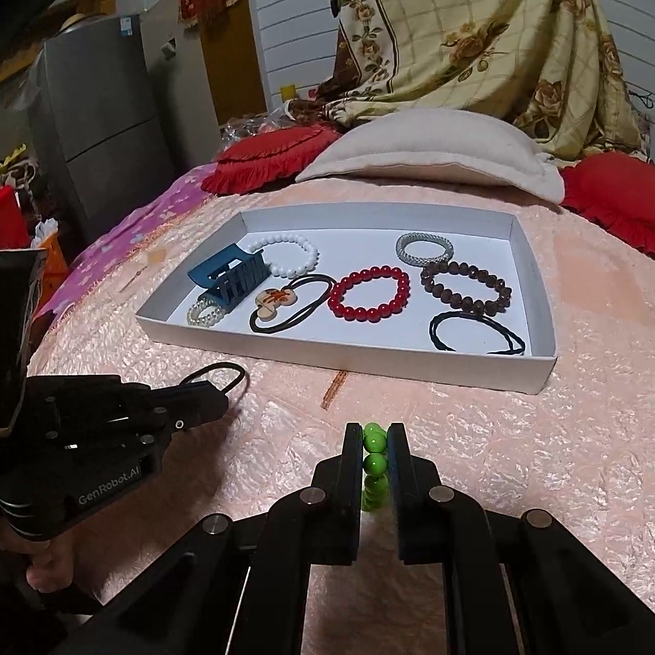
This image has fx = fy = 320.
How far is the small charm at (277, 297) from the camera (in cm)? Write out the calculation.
Actual size ≈ 3.5 cm
Edge pixels: (257, 312), (290, 288)
Size in the image = √((290 − 257)² + (312 − 288)²) = 41 px
Depth = focal length × actual size / size in the image = 320 × 3.5 / 41 = 27.3 cm
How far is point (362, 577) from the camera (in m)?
0.121
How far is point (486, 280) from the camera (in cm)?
25.3
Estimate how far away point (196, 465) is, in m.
0.167
